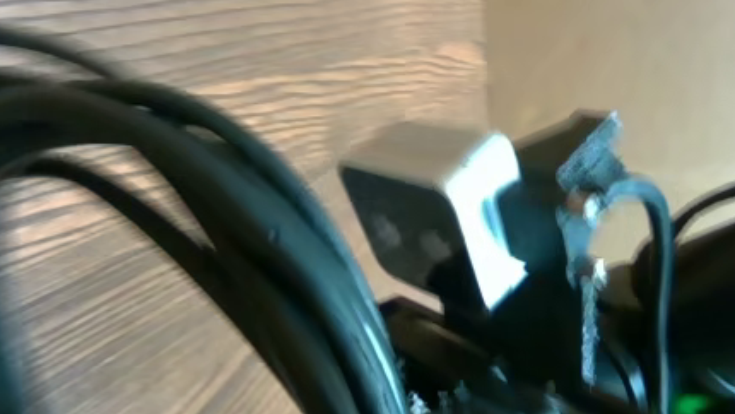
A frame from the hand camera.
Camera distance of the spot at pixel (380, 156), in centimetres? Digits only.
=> 13.9
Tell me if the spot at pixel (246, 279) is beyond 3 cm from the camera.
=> Yep.
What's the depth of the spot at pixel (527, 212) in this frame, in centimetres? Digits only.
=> 12.5
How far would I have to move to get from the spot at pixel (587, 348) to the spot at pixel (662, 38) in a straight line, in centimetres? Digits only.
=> 80.4
